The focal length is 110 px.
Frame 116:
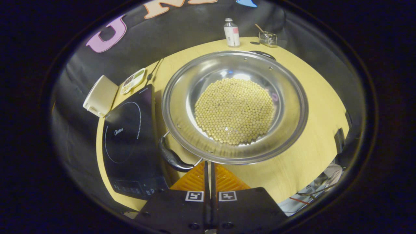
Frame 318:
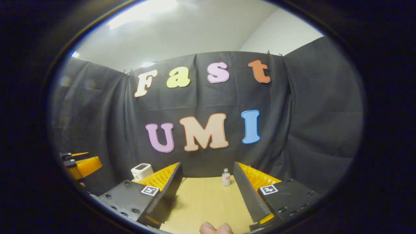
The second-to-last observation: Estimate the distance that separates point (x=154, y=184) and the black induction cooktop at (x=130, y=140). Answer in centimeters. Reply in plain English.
Between point (x=154, y=184) and the black induction cooktop at (x=130, y=140), the distance is 13.0 cm.
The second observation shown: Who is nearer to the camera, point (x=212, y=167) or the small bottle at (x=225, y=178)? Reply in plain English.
Between point (x=212, y=167) and the small bottle at (x=225, y=178), the one that comes first in depth is the small bottle at (x=225, y=178).
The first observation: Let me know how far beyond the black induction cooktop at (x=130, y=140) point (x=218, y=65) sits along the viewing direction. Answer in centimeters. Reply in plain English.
Point (x=218, y=65) is more remote from the camera than the black induction cooktop at (x=130, y=140) by 3.9 cm.
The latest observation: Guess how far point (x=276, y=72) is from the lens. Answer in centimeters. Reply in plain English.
From the look of it, point (x=276, y=72) is 76.8 cm from the camera.
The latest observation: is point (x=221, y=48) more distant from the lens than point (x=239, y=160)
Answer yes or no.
Yes.
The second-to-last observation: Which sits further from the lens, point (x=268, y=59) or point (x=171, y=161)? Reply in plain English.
Of point (x=171, y=161) and point (x=268, y=59), the one farther from the camera is point (x=268, y=59).
